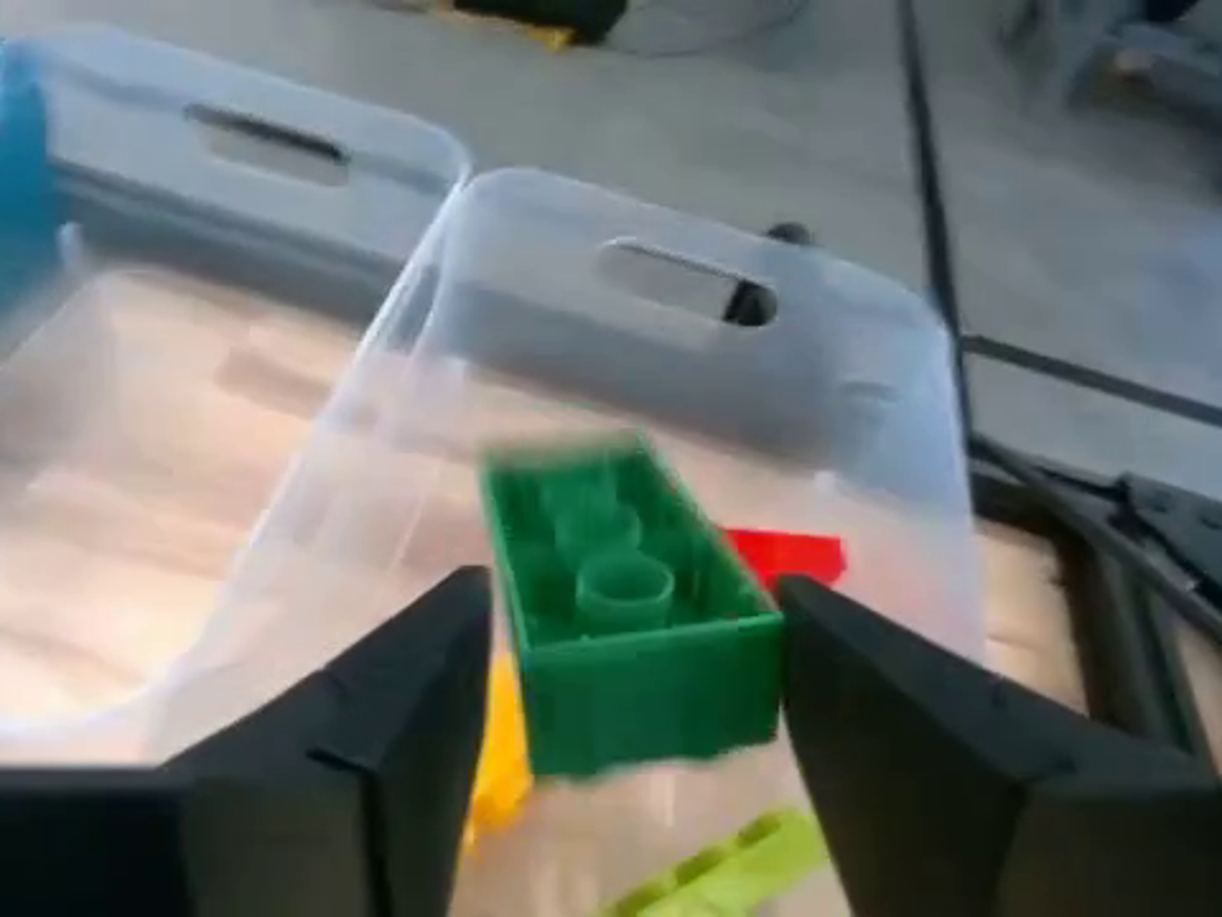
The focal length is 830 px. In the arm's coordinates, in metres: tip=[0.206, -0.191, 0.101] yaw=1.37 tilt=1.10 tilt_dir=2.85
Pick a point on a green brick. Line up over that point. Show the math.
Green brick: pixel (625, 607)
Going straight down, the gripper lands at: (635, 602)
Offset right in the image ≈ -0.004 m
Offset up in the image ≈ -0.006 m
Image right, in the arm's axes = (cos(yaw), sin(yaw)) = (cos(1.37), sin(1.37)) = (0.199, 0.980)
Image up, in the arm's axes = (-sin(yaw), cos(yaw)) = (-0.980, 0.199)
Move = offset right × image right + offset up × image up = -0.004 × (0.199, 0.980) + (-0.006) × (-0.980, 0.199) = (0.005, -0.005) m
Target = tip + move = (0.206, -0.191) + (0.005, -0.005) = (0.211, -0.196) m
Length of the move = √(0.005² + (-0.005)²) = 0.007 m
Lined up to begin with (within 0.02 m)? 0.007 < 0.02, so yes
